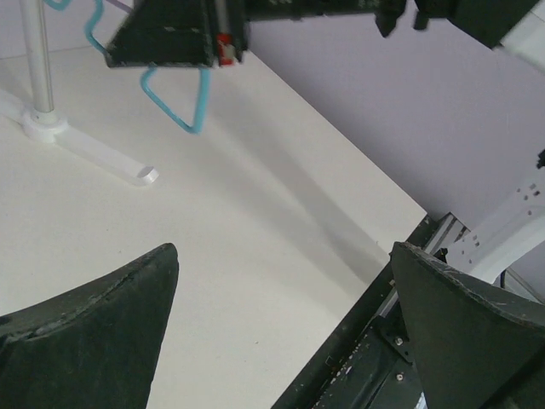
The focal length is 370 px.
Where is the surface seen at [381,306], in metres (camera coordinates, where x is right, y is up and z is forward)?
(0.187, -0.175, 0.619)

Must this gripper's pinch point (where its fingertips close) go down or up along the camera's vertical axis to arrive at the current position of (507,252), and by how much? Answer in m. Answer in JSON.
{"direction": "down", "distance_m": 0.039}

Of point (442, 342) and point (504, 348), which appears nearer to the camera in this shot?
point (504, 348)

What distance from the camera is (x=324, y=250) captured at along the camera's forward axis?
2.108ft

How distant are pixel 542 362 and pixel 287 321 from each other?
19.68 inches

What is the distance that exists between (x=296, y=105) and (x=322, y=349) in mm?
570

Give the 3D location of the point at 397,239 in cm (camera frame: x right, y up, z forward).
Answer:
(25.4, -7.2, 73.0)

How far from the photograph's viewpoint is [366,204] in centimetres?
75.6

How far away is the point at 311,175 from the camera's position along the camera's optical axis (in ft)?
2.453

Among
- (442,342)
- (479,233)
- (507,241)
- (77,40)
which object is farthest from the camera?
(77,40)

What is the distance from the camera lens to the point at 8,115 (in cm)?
56.8

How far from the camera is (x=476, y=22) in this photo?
22.3 centimetres

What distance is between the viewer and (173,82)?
762 millimetres

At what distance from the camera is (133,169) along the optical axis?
1.884 ft

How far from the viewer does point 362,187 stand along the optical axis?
0.786 metres

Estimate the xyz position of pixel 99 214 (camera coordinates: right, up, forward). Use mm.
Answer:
(-246, -14, 529)

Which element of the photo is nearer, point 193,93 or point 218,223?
point 218,223

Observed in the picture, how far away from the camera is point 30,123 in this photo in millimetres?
552

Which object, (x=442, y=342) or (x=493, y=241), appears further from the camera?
(x=493, y=241)

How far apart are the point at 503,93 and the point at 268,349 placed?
627mm

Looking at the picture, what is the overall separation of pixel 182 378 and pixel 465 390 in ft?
1.387

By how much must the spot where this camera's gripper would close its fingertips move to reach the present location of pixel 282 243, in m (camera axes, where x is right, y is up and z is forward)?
(0.012, -0.047, 0.470)

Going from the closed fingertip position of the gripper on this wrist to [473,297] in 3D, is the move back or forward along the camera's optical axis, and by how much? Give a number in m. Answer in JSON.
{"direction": "back", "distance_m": 0.064}

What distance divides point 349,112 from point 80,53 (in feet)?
1.937

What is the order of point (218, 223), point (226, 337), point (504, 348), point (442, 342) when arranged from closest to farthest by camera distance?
point (504, 348), point (442, 342), point (226, 337), point (218, 223)

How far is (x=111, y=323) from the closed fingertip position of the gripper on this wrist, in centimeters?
7.3

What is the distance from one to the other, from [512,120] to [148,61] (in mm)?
696
